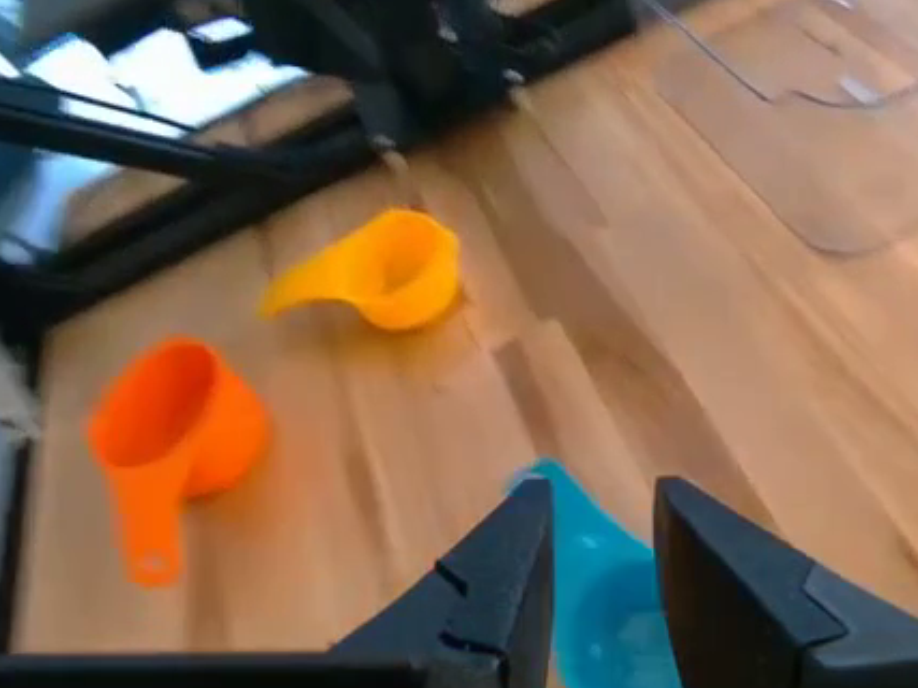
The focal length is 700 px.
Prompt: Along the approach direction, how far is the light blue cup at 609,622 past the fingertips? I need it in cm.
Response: The gripper's remaining advance to be level with the light blue cup at 609,622 is 14.0 centimeters.

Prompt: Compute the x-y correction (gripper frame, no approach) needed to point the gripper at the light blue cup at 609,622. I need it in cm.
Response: Aligning the claw with the light blue cup at 609,622 in the gripper frame takes 1.6 centimeters right and 13.7 centimeters down.

